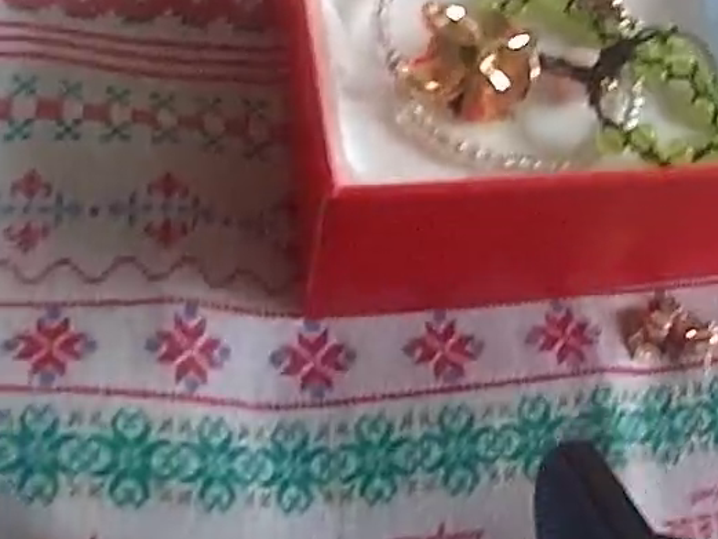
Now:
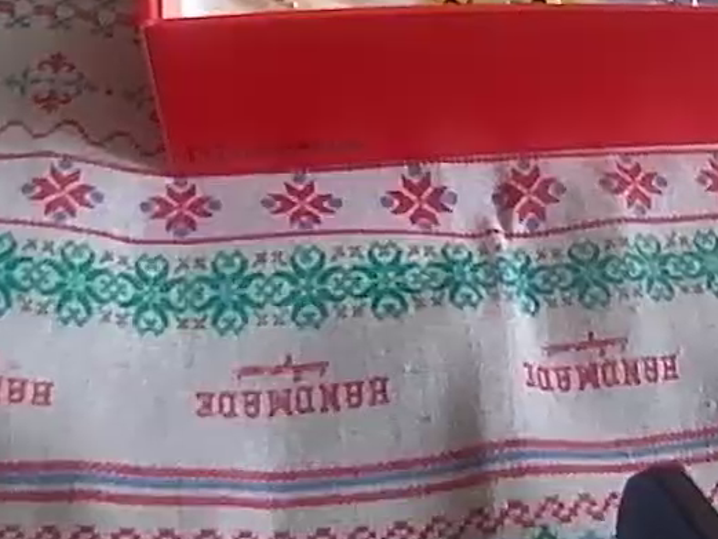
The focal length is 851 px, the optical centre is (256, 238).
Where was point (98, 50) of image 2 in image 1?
[211, 169]
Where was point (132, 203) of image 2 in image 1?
[262, 356]
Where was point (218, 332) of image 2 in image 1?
[367, 503]
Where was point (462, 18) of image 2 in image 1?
[663, 183]
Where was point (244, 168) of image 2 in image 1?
[380, 308]
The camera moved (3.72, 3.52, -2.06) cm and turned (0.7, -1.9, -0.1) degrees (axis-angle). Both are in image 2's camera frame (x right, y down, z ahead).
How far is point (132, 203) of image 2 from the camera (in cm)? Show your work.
In image 1: (262, 356)
Lens distortion: small
Without the rotation = (262, 356) rotated by (-0.7, 1.9, 0.1) degrees = (290, 367)
Parallax in y = 367 - 203 = 164 px
Pixels from centre = 367 - 238 = 129 px
Depth = (focal length · move down - pixels from centre · move ahead) / parallax = (851 · 3.52 - 129 · (-2.06)) / 164 = (2995.52 - (-265.74)) / 164 = 3261.26 / 164 = 19.9 cm
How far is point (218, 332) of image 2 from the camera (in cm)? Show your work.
In image 1: (367, 503)
Lens distortion: too large to triangulate
Depth ≈ 18.5 cm
